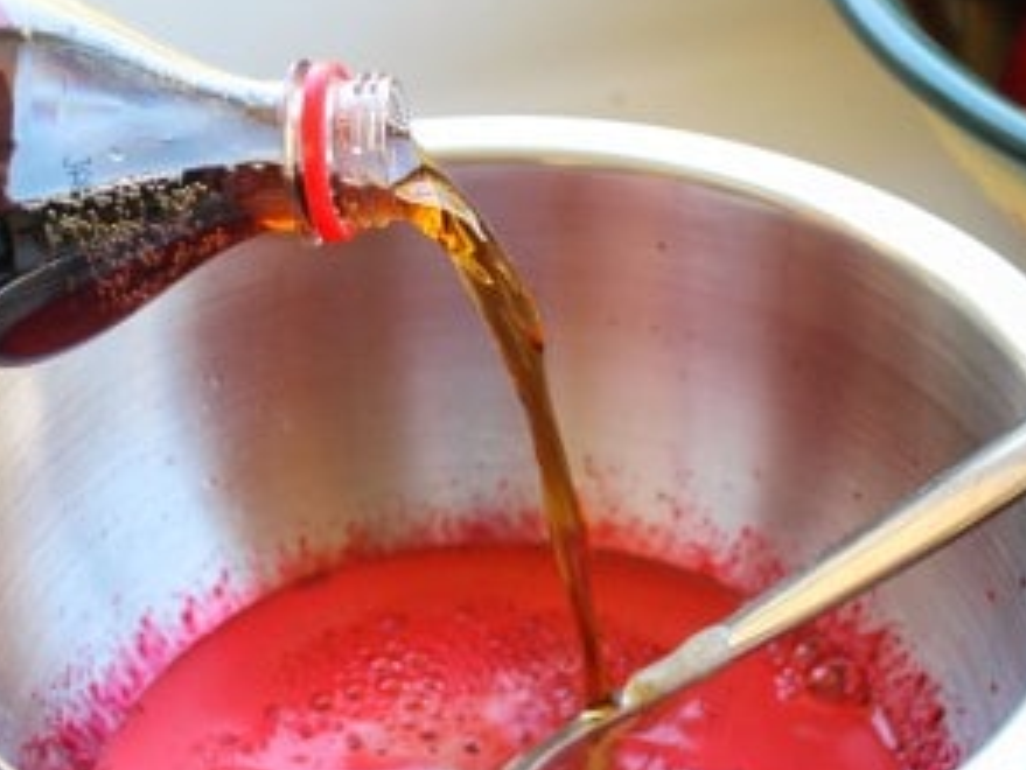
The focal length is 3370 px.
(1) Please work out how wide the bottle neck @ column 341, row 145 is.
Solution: I'd put it at 33 mm.
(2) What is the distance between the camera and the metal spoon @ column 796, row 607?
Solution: It's about 722 mm away.
